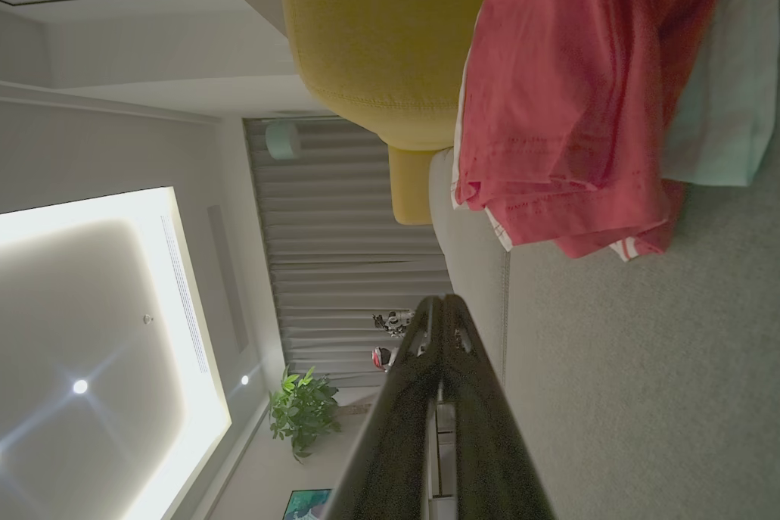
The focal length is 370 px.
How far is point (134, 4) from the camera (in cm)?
145.9
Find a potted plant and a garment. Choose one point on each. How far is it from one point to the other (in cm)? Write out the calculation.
Potted plant: pixel (302, 409), depth: about 348.5 cm
Garment: pixel (574, 111), depth: about 13.4 cm
Offset across the image: about 185.8 cm
Depth offset = 348.5 - 13.4 = 335.1 cm
Distance = sqrt(offset across the image^2 + depth offset^2) = sqrt(185.8^2 + 335.1^2) = 383.2 cm
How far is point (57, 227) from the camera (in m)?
1.954
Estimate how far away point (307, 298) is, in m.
4.141
